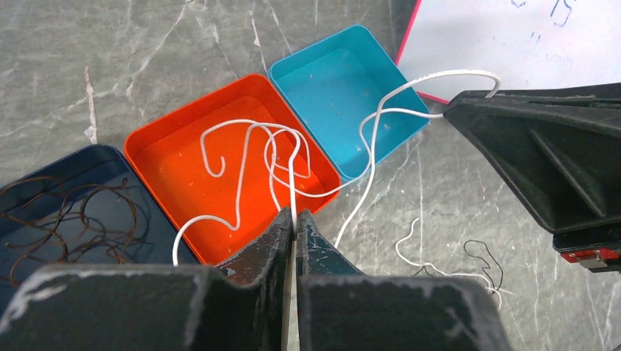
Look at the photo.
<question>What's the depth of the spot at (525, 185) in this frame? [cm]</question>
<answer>15.3 centimeters.</answer>
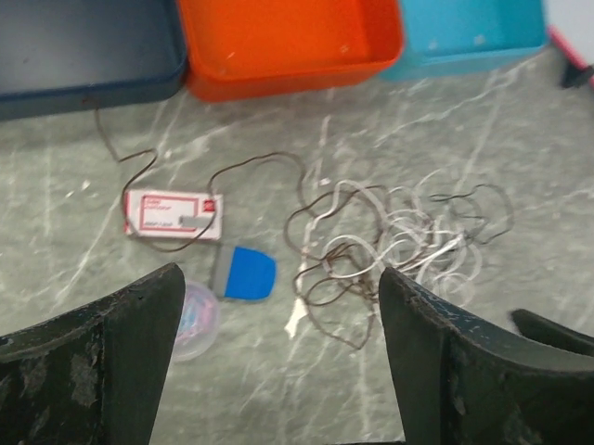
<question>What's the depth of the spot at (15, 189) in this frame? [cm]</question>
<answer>29.3 centimeters.</answer>
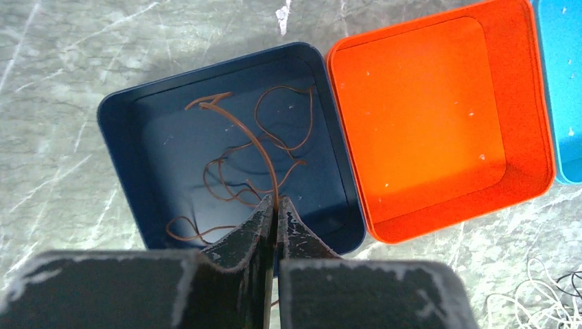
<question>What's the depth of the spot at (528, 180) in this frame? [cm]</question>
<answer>29.5 centimeters.</answer>
